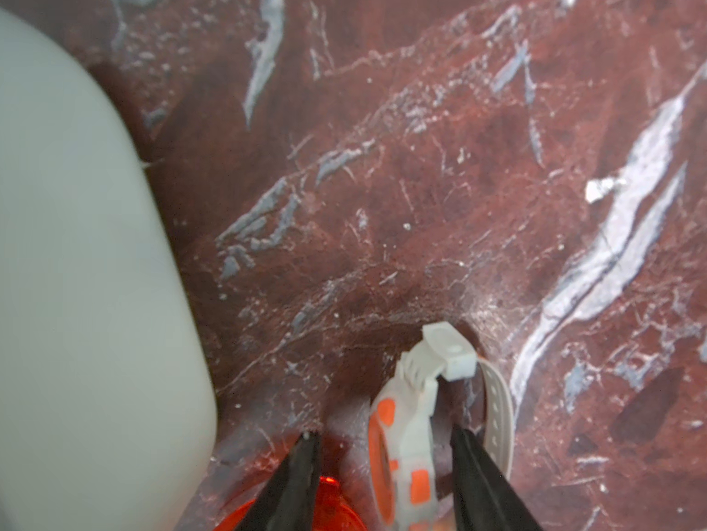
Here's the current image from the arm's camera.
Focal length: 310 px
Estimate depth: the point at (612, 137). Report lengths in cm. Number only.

7.7

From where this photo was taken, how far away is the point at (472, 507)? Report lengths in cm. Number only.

7.1

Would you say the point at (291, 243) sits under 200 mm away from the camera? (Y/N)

Y

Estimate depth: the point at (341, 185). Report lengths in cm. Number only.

9.1

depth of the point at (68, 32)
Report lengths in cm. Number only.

9.3

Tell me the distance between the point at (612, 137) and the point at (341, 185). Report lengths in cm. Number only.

7.6

